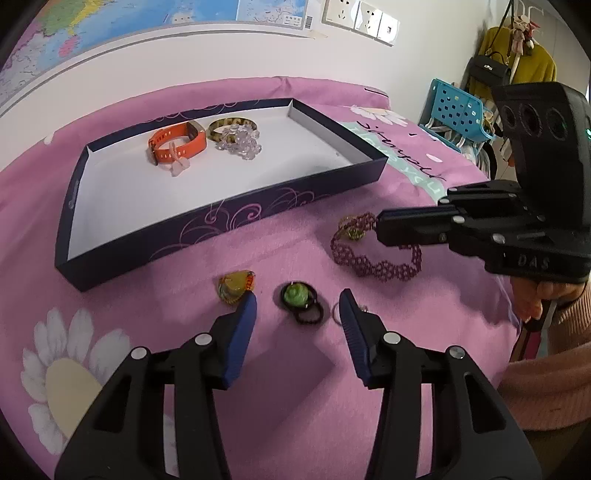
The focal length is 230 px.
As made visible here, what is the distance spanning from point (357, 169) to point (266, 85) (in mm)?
277

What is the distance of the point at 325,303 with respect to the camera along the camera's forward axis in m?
0.129

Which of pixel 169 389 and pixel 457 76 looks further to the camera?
pixel 457 76

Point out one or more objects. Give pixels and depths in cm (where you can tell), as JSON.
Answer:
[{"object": "green ring", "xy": [297, 295]}, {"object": "yellow pendant", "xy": [236, 286], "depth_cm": 12.0}, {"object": "purple beaded bracelet", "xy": [366, 264]}, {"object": "clear bead bracelet", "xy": [242, 141]}, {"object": "orange watch band", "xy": [177, 141]}, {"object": "dark blue tray", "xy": [228, 222], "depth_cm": 14.4}]

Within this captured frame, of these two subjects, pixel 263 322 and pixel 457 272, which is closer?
pixel 263 322

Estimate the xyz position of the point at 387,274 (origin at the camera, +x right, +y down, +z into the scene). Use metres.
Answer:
(0.063, 0.024, 0.149)

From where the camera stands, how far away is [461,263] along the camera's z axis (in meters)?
0.170

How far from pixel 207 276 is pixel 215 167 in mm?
112

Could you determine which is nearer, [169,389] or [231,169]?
[169,389]

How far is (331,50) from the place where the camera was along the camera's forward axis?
0.342 meters

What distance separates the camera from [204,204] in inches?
6.42

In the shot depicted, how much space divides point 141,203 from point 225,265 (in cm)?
9.7

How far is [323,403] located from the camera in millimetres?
92

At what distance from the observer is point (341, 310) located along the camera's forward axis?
10.9 cm

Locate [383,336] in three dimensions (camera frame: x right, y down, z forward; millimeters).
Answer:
(32, 36, 74)

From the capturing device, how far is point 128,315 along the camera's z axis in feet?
0.325

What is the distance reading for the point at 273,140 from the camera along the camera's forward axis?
0.242 m

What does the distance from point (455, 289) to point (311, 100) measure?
41.0 cm
